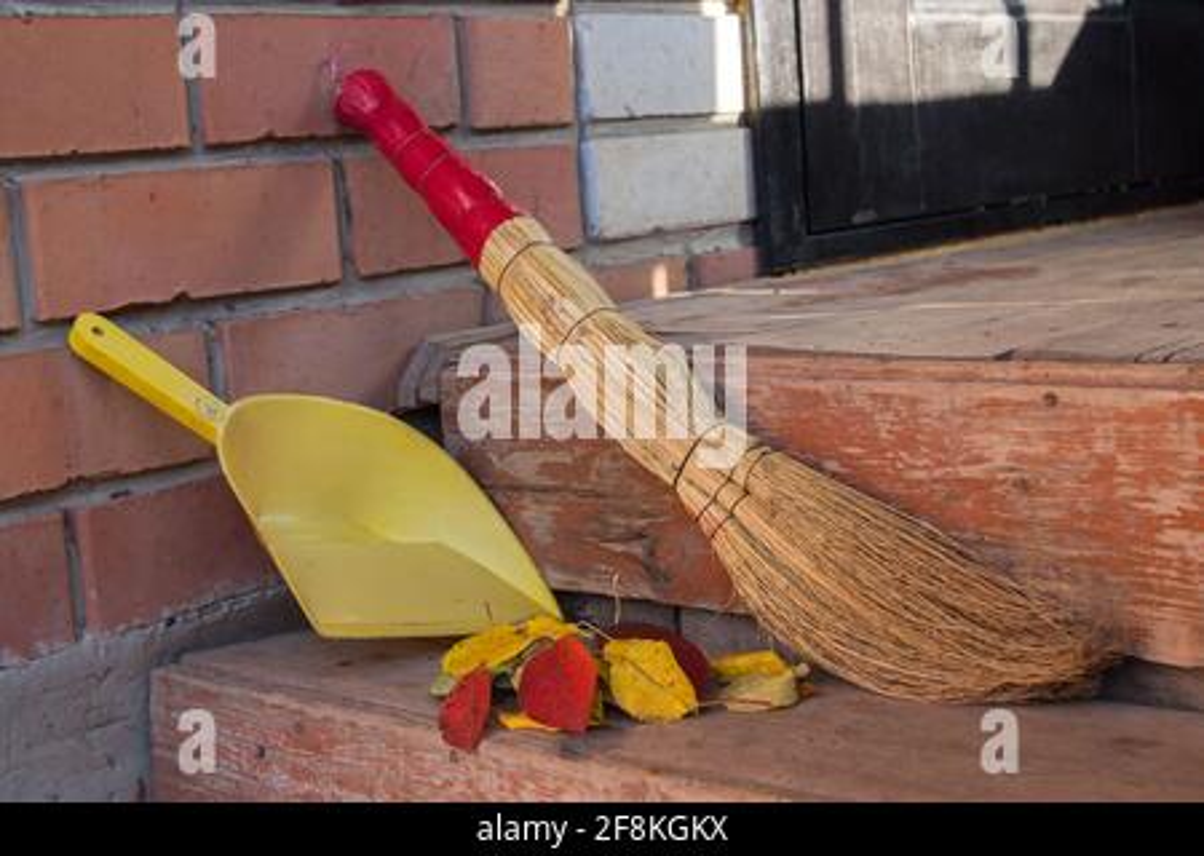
**Question:** Estimate, in the real 3D scene, the distance from the brick at (180, 234) to the pile of leaves at (597, 678).
**Answer:** 0.50 m

**Question:** Estimate, in the real 3D scene, the distance from the yellow dustpan at (349, 506) to the broom at (763, 493).
**Answer:** 0.38 m

**Question:** Estimate, in the real 3D scene, the distance from the spot at (539, 458) to the red broom handle at (424, 161).
**Answer:** 0.26 m

